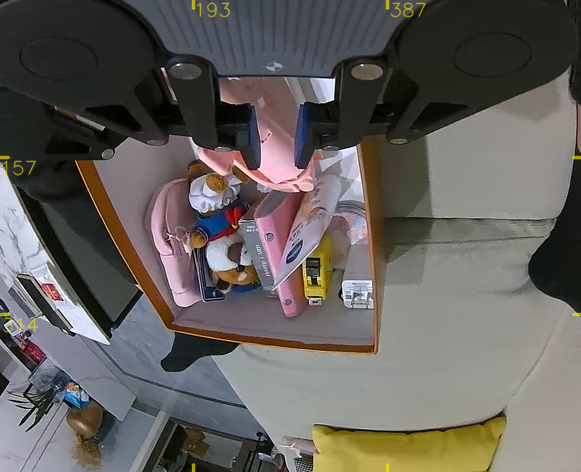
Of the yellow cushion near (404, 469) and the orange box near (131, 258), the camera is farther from the yellow cushion.
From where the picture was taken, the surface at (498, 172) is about 23 centimeters away.
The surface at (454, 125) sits 22 centimeters from the camera.
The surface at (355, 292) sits 25 centimeters from the camera.
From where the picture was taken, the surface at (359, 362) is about 42 centimeters away.
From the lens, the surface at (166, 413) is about 221 centimeters away.
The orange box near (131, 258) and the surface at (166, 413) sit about 265 centimeters from each other.
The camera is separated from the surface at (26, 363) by 144 centimeters.
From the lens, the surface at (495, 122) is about 21 centimeters away.
